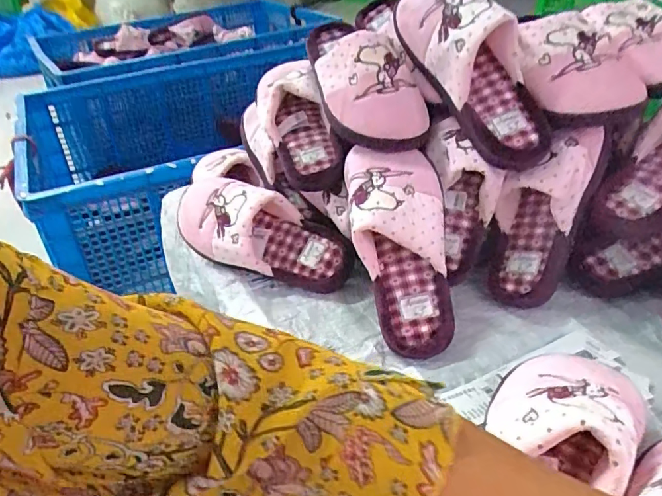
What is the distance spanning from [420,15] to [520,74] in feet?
0.411

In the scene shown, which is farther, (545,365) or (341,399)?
(545,365)

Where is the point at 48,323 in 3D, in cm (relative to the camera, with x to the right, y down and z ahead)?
(-11.2, 3.0, 19.2)

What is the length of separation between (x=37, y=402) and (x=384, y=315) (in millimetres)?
372

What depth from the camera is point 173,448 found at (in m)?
0.228

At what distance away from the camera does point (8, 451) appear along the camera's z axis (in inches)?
7.26

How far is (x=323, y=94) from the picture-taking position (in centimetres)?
60.0

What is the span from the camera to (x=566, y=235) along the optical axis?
55.4 centimetres

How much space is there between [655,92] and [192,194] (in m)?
0.512

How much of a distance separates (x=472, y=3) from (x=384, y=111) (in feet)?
0.447

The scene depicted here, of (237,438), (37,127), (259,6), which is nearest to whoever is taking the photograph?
(237,438)

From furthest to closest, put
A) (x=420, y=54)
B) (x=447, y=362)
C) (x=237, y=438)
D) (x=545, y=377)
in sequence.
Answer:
(x=420, y=54)
(x=447, y=362)
(x=545, y=377)
(x=237, y=438)

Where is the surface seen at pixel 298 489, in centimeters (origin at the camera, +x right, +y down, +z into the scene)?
(-1.6, 11.9, 24.7)

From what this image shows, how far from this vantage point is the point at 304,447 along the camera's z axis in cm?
24.5

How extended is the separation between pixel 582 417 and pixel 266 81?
54.8cm

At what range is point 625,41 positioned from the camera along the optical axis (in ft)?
1.857

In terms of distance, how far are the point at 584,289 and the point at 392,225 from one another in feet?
0.796

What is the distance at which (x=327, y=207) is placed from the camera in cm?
60.6

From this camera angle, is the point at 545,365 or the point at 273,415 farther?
the point at 545,365

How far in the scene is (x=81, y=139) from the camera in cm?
134.3

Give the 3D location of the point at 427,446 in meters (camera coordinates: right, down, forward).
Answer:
(0.046, 0.094, 0.242)

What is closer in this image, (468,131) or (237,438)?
(237,438)

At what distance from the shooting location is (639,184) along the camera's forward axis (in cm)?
54.5
